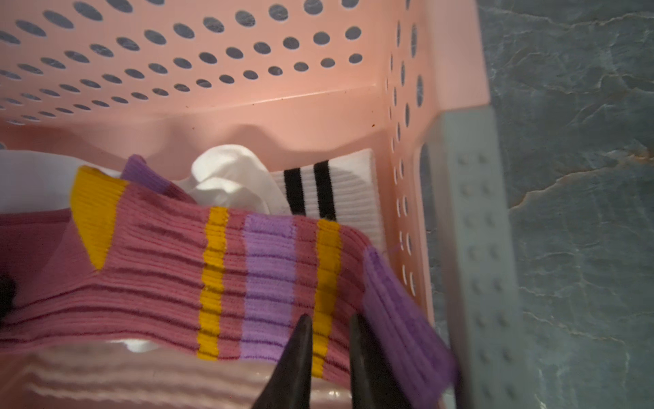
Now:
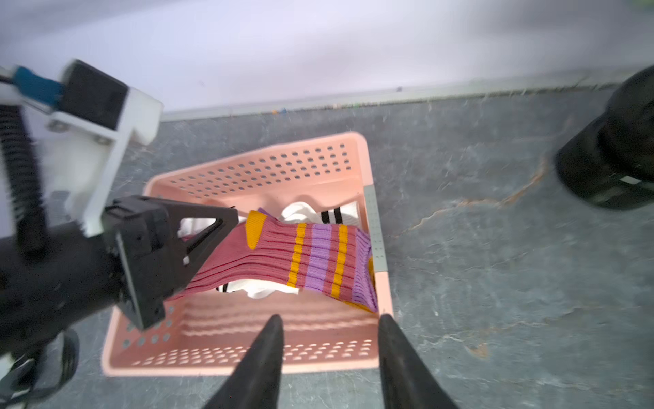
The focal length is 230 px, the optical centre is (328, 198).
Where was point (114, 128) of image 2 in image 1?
moved
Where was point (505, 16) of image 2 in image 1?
out of view
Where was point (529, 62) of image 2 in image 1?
out of view
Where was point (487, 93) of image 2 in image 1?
out of view
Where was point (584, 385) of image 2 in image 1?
out of view
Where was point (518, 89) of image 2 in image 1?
out of view
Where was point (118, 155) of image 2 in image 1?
moved
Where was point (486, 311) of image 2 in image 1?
out of view
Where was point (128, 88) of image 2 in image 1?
moved
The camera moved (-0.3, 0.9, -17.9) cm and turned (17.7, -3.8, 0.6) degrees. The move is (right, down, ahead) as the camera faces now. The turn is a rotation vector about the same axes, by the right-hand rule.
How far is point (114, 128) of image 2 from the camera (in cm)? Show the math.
Match in image 1: it moved, so can't triangulate
Estimated depth: about 12.8 cm
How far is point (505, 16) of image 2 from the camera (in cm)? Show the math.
Match in image 1: out of view, so can't triangulate
Estimated depth: about 26.8 cm
